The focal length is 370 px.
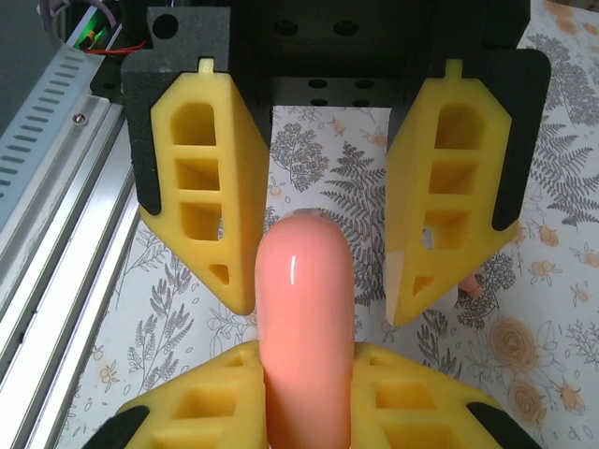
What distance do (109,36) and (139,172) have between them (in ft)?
1.230

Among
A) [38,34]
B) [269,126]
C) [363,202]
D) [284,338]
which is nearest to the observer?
[284,338]

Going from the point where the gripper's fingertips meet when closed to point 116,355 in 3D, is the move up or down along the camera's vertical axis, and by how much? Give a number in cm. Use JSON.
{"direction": "down", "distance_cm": 5.3}

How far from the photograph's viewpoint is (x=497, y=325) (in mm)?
293

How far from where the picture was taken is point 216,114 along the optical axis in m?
0.084

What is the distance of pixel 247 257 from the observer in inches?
3.79

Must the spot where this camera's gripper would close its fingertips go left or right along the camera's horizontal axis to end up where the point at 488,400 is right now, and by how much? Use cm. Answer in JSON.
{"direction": "right", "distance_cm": 3.2}

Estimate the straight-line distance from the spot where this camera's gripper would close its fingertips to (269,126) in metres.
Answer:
0.077

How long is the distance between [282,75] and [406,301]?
7.4cm

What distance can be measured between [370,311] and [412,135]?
21.8cm

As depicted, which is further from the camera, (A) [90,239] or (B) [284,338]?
(A) [90,239]

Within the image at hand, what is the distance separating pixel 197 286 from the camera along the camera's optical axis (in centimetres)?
27.2

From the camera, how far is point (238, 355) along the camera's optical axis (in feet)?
0.276

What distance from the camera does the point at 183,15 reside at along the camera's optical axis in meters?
0.080

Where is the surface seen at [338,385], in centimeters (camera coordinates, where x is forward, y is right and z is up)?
(7.5, 0.7, -3.3)

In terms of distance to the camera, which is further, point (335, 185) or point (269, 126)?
point (335, 185)

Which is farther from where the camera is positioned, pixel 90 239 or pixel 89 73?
pixel 89 73

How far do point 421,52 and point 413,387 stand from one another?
0.242 feet

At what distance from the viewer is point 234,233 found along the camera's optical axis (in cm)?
9.1

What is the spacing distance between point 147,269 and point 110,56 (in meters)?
0.216

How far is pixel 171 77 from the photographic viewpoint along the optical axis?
3.24 inches

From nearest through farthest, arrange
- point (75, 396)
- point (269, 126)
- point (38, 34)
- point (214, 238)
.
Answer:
point (214, 238) → point (269, 126) → point (75, 396) → point (38, 34)

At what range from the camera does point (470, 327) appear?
289 millimetres

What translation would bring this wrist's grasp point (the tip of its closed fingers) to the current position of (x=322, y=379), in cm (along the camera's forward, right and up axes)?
(-2.0, 0.3, 0.5)

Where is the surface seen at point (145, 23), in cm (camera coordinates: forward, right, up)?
(33.6, -14.6, 18.6)

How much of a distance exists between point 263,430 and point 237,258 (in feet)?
0.137

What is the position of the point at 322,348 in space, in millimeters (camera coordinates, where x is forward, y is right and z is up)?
(73, 4, -25)
